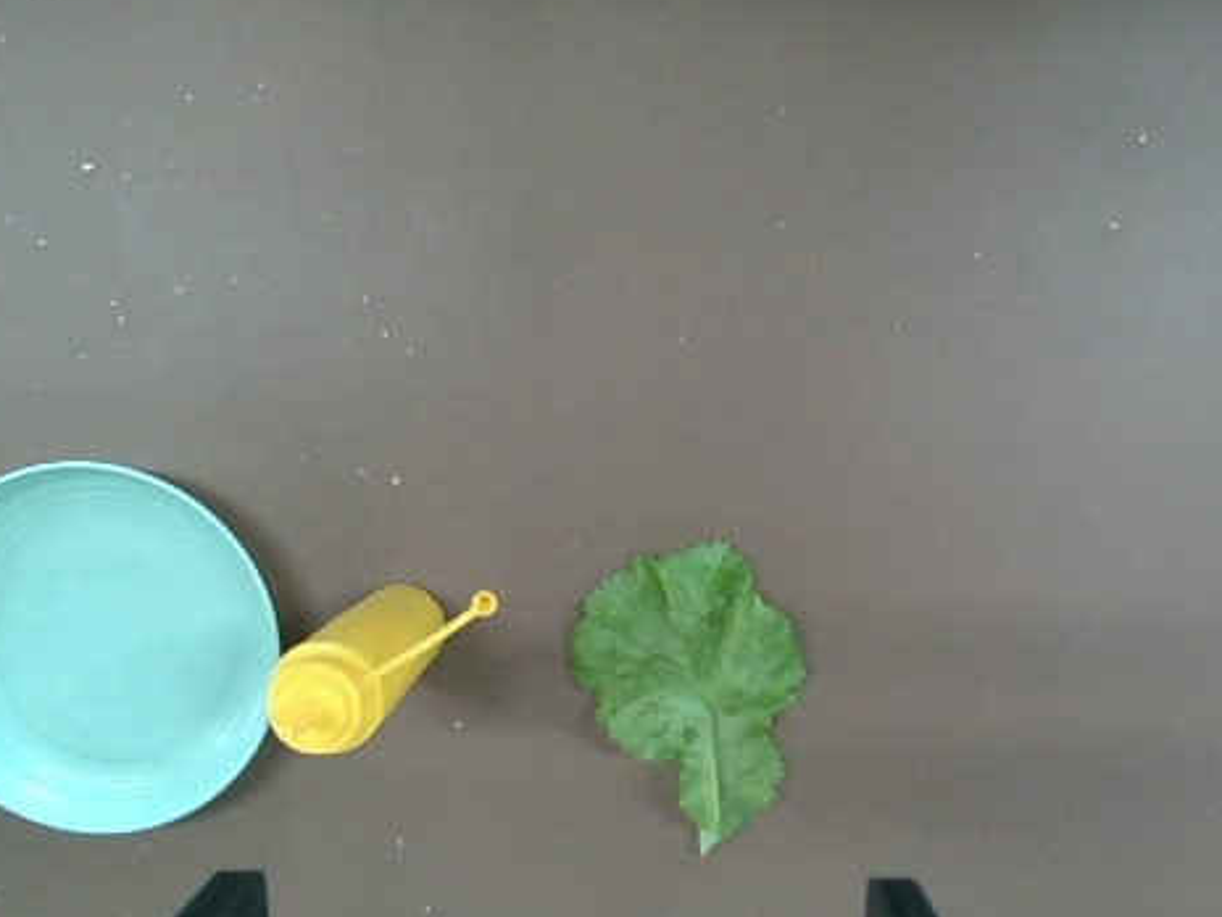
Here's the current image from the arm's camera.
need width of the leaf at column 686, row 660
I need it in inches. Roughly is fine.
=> 4 in
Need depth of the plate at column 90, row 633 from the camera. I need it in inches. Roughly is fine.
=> 21 in
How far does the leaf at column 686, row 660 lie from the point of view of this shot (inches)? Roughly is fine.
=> 21 in
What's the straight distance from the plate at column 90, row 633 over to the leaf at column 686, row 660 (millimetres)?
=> 321 mm
